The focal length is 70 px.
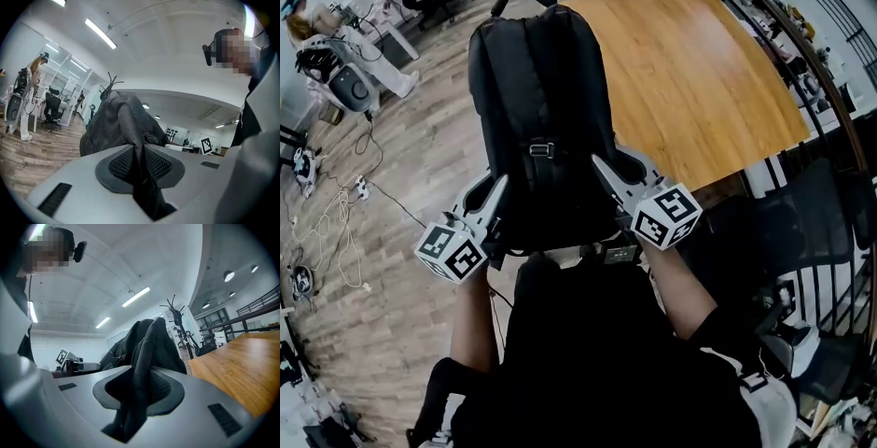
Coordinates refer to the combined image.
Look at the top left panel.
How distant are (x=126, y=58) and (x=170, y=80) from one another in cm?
219.0

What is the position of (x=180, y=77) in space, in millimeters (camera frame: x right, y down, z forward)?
(1121, -929, 1523)

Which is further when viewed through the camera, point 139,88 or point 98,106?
point 98,106

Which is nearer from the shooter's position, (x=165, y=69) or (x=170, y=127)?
(x=165, y=69)

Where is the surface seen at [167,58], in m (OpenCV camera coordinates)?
(1.054, -2.001, 1.953)

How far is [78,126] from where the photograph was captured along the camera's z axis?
2.315 metres

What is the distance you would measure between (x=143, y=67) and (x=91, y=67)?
82.56 inches

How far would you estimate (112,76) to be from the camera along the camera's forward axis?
2.883 metres

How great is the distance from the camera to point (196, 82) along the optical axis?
1285mm

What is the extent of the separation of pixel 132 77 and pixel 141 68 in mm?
517

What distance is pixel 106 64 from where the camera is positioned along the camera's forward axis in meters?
2.458

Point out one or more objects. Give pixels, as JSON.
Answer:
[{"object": "bag", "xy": [113, 122]}, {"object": "coat rack", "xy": [108, 87]}]

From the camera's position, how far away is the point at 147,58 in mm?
2255

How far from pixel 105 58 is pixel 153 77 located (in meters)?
2.390

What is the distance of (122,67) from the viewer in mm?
2865

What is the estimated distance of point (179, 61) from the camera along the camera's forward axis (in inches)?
67.33

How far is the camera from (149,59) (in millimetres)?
2277

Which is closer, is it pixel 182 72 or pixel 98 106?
pixel 182 72
